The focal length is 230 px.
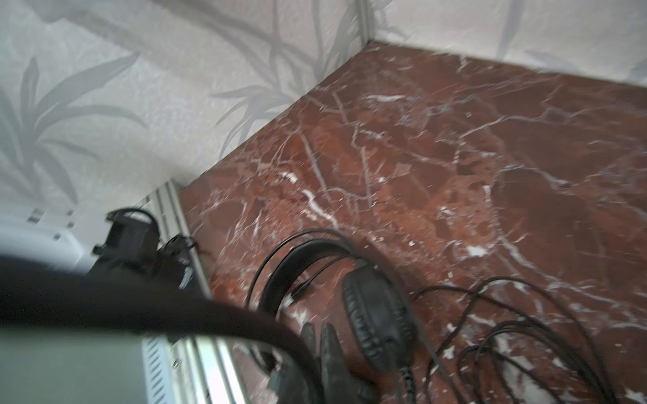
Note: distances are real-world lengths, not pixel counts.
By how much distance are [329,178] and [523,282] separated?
0.313 meters

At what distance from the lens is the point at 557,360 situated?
224 millimetres

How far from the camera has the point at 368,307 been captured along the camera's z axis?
0.211 meters

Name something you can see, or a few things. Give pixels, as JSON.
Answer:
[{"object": "loose cable", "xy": [507, 328]}]

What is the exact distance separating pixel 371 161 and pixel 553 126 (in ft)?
0.925

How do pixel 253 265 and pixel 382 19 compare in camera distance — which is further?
pixel 382 19

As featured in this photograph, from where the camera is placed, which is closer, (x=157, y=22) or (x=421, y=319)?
(x=421, y=319)

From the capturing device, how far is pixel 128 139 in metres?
0.541

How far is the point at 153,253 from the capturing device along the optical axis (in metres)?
0.347

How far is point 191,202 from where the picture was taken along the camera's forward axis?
0.550 meters

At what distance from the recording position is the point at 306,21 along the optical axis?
2.061 feet

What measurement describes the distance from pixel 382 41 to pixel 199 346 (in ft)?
2.690

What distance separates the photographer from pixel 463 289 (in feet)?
0.919

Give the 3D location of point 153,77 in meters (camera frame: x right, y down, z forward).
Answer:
(-0.360, -0.264, 0.508)

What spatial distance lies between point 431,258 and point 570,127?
29.6 cm

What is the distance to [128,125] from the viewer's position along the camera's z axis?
527mm

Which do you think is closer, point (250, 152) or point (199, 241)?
point (199, 241)

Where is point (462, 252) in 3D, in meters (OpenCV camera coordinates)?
(0.196, 0.061, 0.303)
